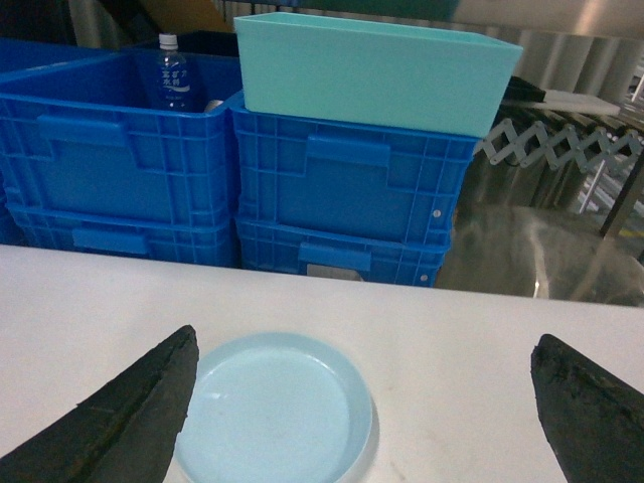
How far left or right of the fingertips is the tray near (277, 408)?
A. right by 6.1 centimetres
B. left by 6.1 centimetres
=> B
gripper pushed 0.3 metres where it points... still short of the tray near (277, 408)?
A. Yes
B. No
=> B
